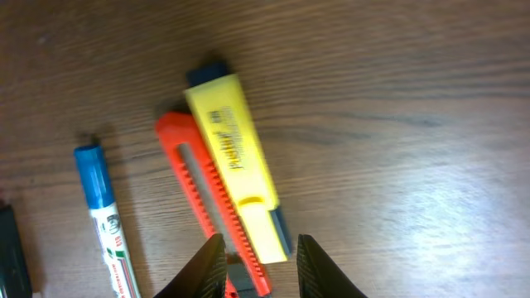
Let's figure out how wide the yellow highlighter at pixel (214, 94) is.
2.4 centimeters.

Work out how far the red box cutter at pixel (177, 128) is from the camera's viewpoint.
14.3 centimeters.

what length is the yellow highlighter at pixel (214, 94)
11.5 centimeters.

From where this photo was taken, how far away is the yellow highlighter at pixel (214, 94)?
12.9 centimeters.

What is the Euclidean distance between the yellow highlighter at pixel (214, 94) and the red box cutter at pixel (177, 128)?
3.0 centimeters.

